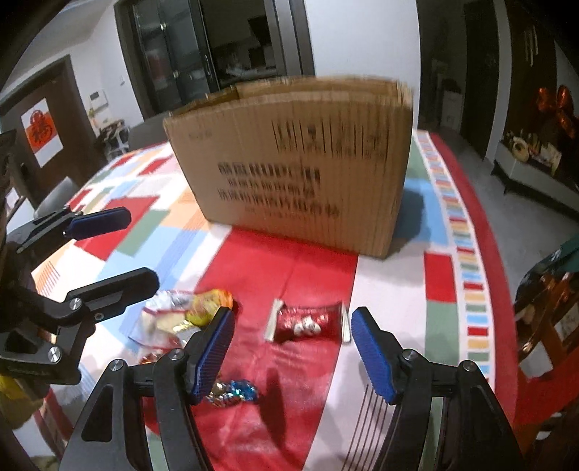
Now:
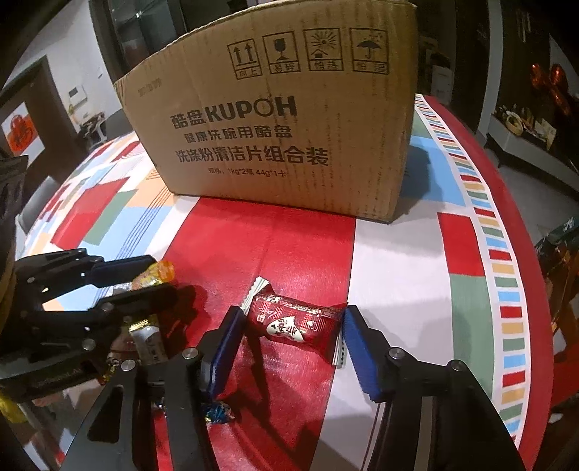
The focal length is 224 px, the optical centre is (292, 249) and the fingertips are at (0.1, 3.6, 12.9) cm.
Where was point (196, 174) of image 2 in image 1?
[234, 210]
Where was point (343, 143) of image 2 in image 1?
[351, 205]
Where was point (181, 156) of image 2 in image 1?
[222, 195]
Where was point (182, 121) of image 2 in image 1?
[227, 169]
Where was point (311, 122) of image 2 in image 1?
[330, 189]
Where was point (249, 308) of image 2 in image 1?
[276, 319]
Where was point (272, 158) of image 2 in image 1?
[298, 208]
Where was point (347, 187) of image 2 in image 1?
[353, 234]
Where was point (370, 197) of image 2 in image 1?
[369, 242]
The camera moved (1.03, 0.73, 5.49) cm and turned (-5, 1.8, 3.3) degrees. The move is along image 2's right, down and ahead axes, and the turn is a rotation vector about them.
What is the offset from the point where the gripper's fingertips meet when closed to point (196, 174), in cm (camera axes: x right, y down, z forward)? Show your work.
Match in image 1: (234, 210)
Lens distortion: too large to triangulate
Depth by eye ≈ 18.4 cm
Right of the camera ≈ -8.8 cm
Down from the camera ≈ -6.9 cm
From the fingertips = (right, down, depth) - fingertips = (-8.8, -6.9, 18.4) - (0.1, 3.6, 12.9) = (-8.9, -10.5, 5.5) cm
Is that point where the fingertips would close? no
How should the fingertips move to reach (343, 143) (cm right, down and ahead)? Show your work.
Match in image 1: (351, 205)
Lens distortion: too large to triangulate
Depth by eye ≈ 11.6 cm
Right of the camera ≈ 2.9 cm
Down from the camera ≈ -6.1 cm
From the fingertips = (right, down, depth) - fingertips = (2.9, -6.1, 11.6) - (0.1, 3.6, 12.9) = (2.8, -9.7, -1.3) cm
Is that point where the fingertips would close? no
